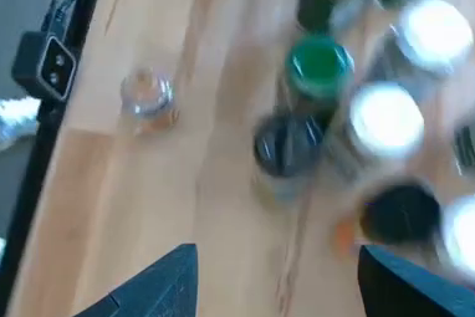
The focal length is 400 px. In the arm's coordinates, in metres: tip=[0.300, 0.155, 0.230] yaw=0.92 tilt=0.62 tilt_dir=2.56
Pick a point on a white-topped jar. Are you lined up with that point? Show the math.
White-topped jar: pixel (374, 139)
Where the gripper would land if lowered straight down: (266, 282)
Offset right in the image: about 0.068 m
Offset up in the image: about 0.086 m
Image right, in the arm's axes = (cos(yaw), sin(yaw)) = (cos(0.92), sin(0.92)) = (0.606, 0.796)
Image up, in the arm's axes = (-sin(yaw), cos(yaw)) = (-0.796, 0.606)
Move = offset right * image right + offset up * image up = 0.068 * (0.606, 0.796) + 0.086 * (-0.796, 0.606) = (-0.027, 0.106) m
New position = tip + move = (0.300, 0.155) + (-0.027, 0.106) = (0.273, 0.261) m
Distance to move = sqrt((-0.027)^2 + 0.106^2) = 0.109 m
Lined up (within 0.02 m)? 0.109 >= 0.02, so no
